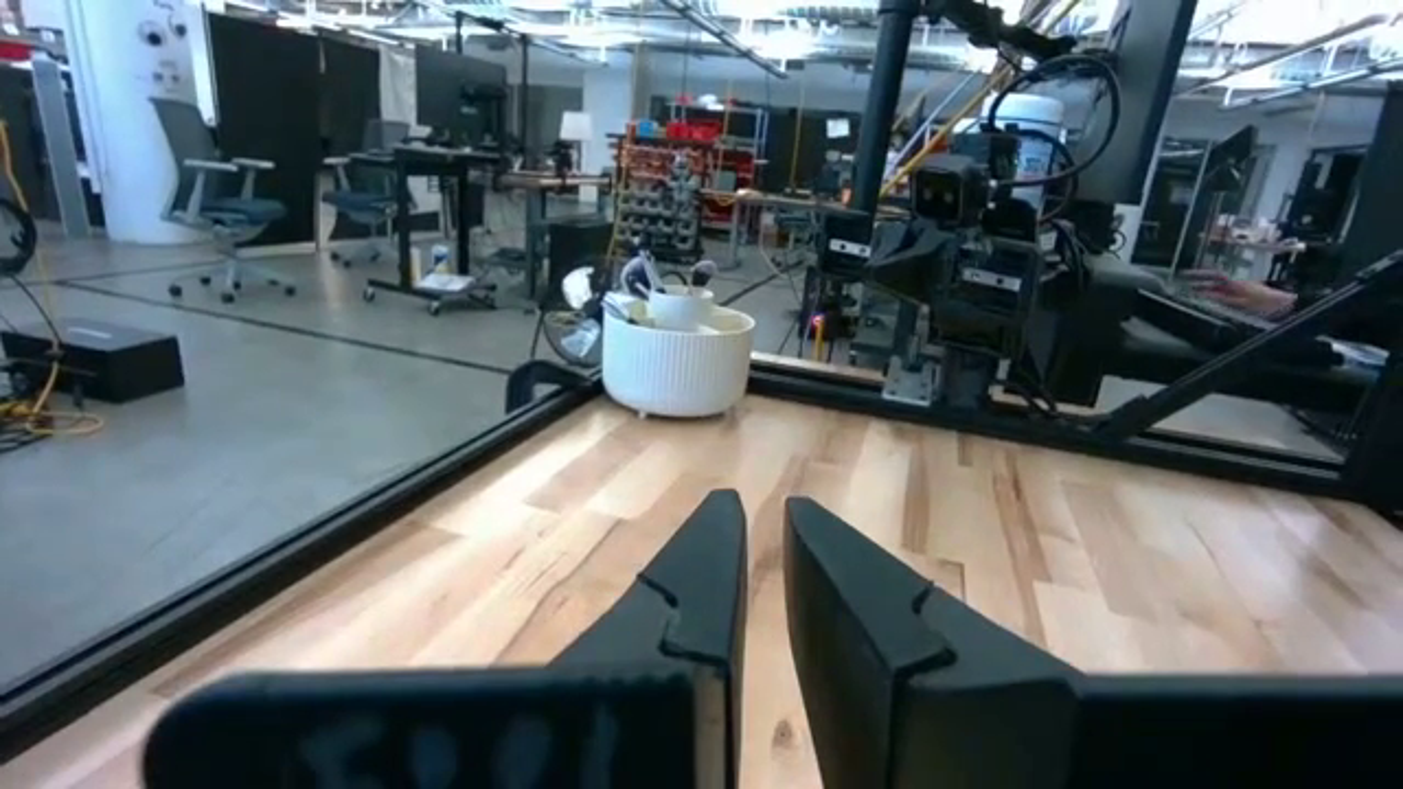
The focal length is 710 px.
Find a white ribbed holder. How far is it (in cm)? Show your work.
Location: (674, 371)
Edge pixels: (603, 362), (748, 362)
Apparent span = 748 - 603 = 145 px
Physical span ≈ 10.8 cm
Depth = focal length × physical span / apparent span = 710 × 10.8 / 145 = 52.9 cm
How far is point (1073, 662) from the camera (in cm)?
32.0
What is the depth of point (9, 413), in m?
2.027
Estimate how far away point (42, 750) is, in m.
0.239
